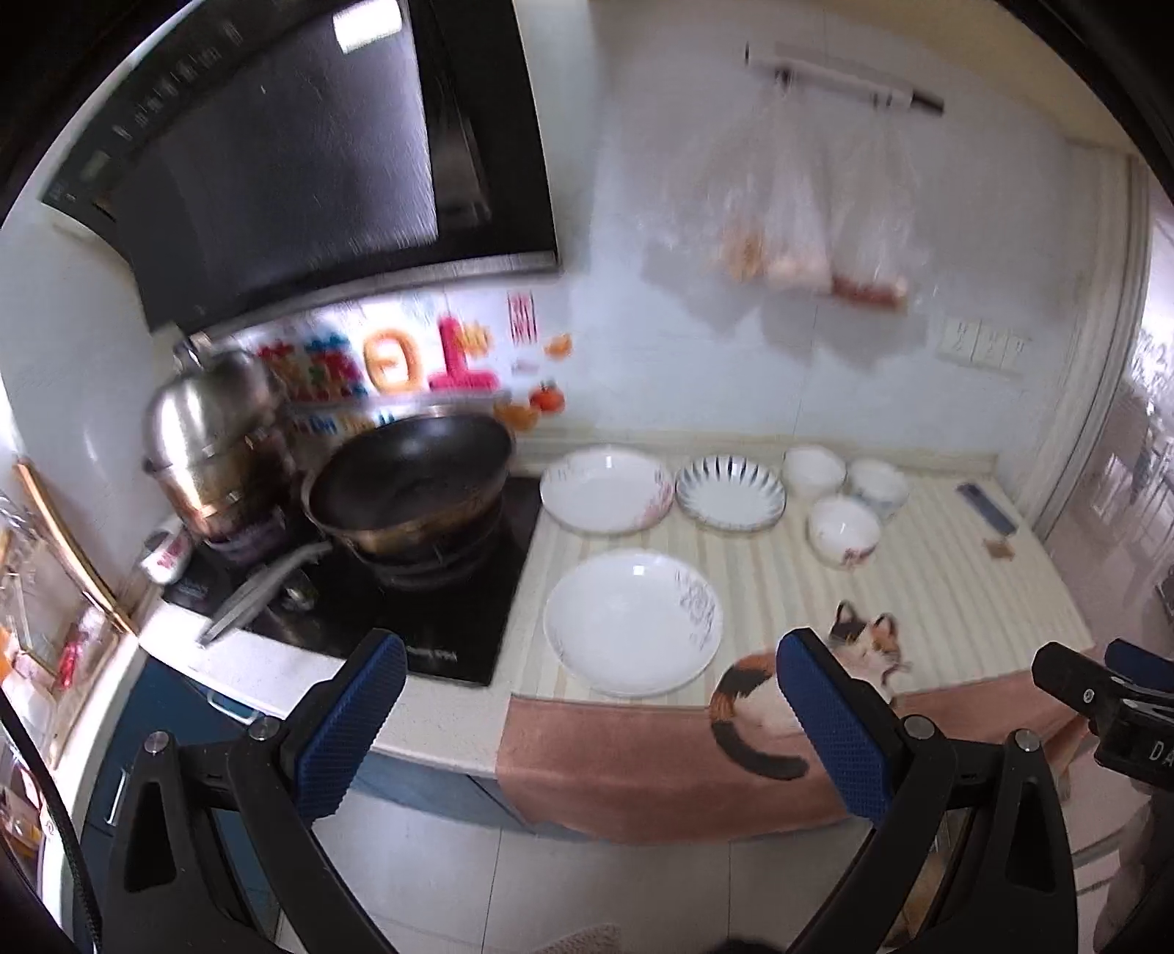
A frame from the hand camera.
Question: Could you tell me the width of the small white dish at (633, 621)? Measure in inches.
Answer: 8.6 in

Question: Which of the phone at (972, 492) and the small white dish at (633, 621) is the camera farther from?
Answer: the phone

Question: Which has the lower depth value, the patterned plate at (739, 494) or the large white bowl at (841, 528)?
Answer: the large white bowl

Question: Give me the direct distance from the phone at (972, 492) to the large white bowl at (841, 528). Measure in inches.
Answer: 16.6 in

